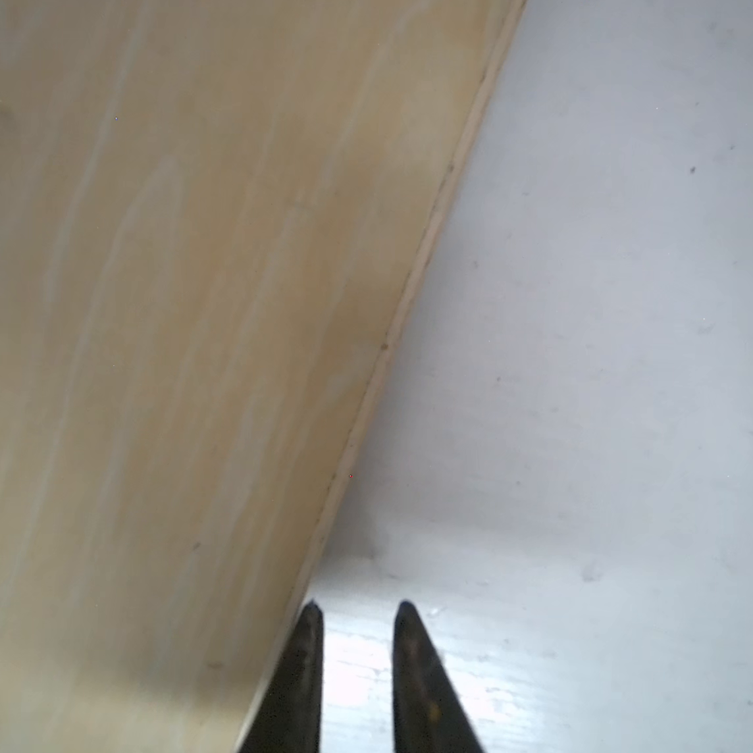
<question>Is the plywood board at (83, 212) to the gripper's left or to its right?</question>
<answer>left</answer>
